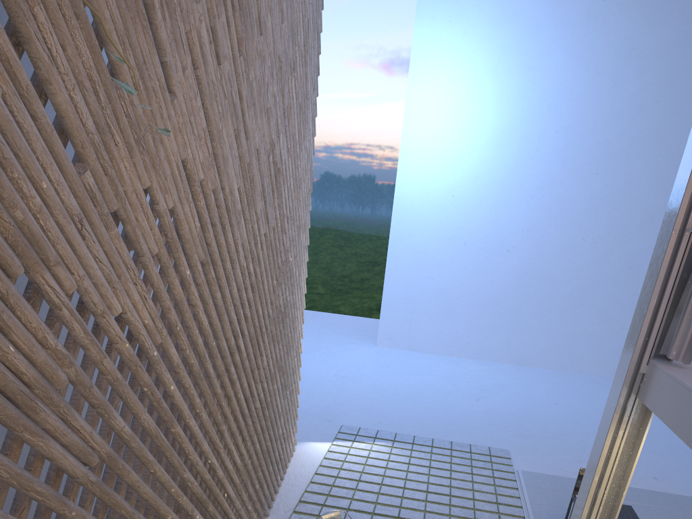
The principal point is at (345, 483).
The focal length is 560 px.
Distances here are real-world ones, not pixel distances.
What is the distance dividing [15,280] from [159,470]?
68 cm

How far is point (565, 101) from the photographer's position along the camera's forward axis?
699cm

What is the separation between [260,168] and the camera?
2.34 meters

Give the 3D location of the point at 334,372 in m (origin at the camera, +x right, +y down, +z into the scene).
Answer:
(-0.14, -1.40, 7.03)

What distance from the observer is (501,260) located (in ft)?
25.8

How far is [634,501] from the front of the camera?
436 centimetres

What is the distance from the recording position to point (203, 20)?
1.47 metres

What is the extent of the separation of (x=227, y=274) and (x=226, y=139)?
1.39 feet

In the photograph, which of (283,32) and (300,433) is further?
(300,433)

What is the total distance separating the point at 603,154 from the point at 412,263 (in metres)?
2.73

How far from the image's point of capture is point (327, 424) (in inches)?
208

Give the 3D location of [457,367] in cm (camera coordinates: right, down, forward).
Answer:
(160, -165, 793)

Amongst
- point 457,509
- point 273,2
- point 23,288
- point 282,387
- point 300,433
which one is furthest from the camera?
point 300,433

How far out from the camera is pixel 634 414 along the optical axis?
8.07ft

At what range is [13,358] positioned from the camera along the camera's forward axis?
0.86 meters

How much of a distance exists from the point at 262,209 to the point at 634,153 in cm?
687

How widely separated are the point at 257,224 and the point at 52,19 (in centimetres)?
161

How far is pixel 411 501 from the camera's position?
399 centimetres

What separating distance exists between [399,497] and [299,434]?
1.35m

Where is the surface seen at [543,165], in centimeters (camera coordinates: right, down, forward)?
(260, -418, 730)

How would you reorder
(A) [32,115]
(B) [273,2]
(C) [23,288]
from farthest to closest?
(C) [23,288] > (B) [273,2] > (A) [32,115]

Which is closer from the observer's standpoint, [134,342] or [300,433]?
[134,342]

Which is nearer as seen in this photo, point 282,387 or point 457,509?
point 282,387
